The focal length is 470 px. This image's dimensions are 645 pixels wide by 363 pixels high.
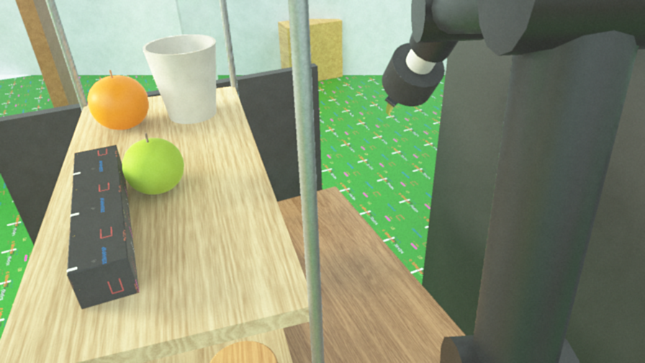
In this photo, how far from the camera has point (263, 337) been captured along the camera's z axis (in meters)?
0.652

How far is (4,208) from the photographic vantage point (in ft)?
8.102

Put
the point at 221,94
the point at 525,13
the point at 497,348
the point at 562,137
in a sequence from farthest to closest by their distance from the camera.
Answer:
the point at 221,94 > the point at 497,348 > the point at 562,137 > the point at 525,13

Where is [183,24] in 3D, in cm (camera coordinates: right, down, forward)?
(-76.2, -86.1, 258.2)

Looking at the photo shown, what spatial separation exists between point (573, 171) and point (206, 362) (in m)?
0.521

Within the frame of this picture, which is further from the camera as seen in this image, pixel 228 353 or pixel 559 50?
pixel 228 353

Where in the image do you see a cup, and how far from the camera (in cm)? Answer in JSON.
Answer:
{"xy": [185, 75], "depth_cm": 59.2}

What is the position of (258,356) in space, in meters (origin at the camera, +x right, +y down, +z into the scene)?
(-0.069, 0.189, 0.508)

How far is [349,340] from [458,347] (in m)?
0.320

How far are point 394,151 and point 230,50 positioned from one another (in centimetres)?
221.9

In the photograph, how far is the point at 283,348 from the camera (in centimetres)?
63.6

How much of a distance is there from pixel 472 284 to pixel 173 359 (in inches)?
27.96

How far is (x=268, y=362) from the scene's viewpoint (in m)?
0.501

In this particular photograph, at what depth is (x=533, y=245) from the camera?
0.949 feet

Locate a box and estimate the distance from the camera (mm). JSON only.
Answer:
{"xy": [100, 230], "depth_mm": 382}

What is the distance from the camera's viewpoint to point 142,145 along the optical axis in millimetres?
467

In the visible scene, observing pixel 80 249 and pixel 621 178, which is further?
pixel 621 178

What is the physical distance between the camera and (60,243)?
1.403ft

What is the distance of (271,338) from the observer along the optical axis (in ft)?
2.134
